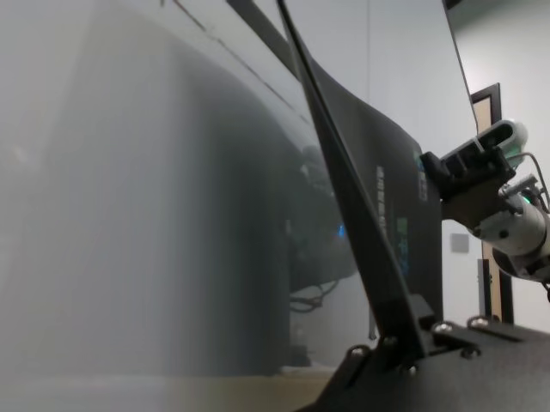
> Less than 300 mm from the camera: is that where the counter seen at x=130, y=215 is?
Yep.
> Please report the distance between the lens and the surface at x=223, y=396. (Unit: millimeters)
230
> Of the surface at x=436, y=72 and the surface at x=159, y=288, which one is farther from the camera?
surface at x=436, y=72
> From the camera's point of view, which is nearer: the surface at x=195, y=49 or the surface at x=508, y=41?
surface at x=195, y=49
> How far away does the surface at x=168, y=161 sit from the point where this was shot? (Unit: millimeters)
202
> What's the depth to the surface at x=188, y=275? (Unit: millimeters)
211
